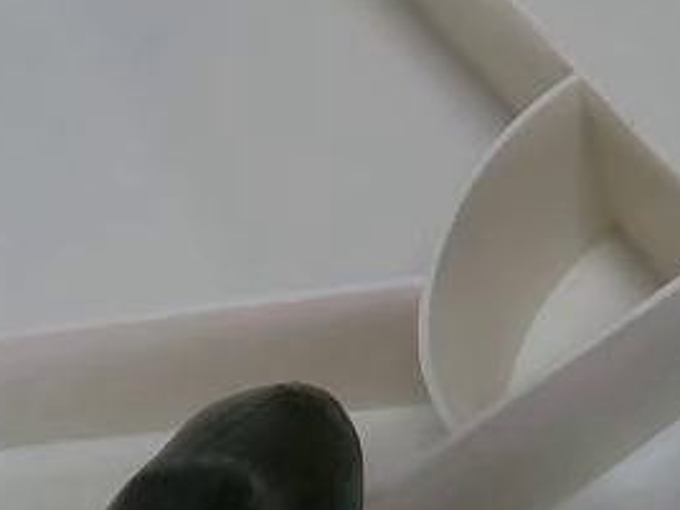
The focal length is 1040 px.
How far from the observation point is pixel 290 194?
6.49 inches

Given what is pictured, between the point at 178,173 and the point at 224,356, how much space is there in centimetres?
4.9

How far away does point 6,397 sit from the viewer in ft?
0.497

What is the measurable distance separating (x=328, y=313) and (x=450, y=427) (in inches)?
1.01

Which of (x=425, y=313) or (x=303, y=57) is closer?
(x=425, y=313)

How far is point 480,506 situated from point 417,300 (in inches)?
1.04

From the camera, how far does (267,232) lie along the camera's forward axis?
16.2 centimetres

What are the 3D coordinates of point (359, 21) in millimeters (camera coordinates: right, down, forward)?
(4, -39, 180)

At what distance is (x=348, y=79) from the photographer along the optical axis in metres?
0.174

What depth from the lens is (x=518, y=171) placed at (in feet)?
0.410

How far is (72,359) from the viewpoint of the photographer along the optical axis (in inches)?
5.69

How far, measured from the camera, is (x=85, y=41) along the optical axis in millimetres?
205

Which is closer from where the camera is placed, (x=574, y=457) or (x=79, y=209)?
(x=574, y=457)

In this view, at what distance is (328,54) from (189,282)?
0.046 metres

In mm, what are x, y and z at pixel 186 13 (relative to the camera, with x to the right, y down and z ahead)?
(-27, -43, 198)

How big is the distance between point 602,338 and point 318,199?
63 millimetres

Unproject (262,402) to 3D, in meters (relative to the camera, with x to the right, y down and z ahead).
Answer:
(-0.007, 0.013, 0.096)

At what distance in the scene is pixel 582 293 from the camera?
0.449ft

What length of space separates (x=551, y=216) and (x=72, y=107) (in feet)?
0.326

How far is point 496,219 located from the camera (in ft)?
0.411
